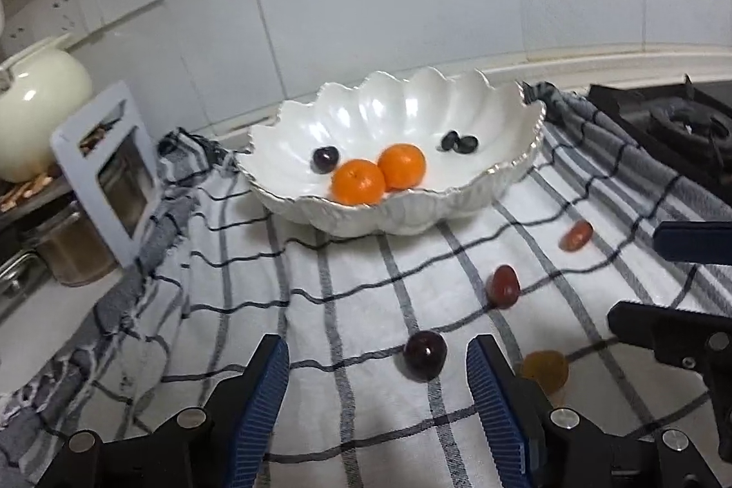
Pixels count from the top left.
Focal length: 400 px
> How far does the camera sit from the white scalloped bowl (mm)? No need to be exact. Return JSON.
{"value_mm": 458}
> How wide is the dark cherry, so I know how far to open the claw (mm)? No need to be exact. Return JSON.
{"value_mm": 26}
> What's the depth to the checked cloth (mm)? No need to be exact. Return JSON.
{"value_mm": 190}
